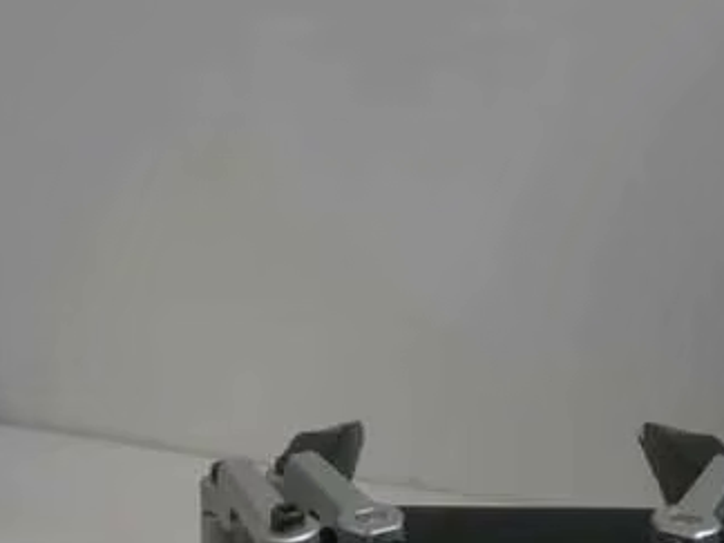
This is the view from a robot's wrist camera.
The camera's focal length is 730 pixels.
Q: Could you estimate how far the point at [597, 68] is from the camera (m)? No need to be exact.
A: 0.49 m.
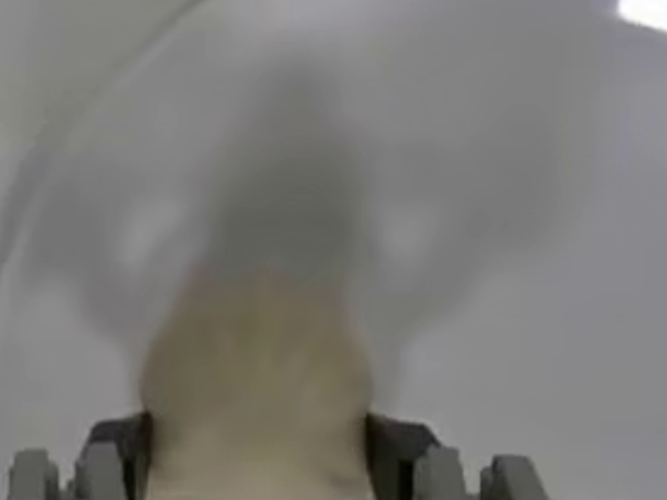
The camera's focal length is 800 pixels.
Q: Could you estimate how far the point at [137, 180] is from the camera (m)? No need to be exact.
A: 0.25 m.
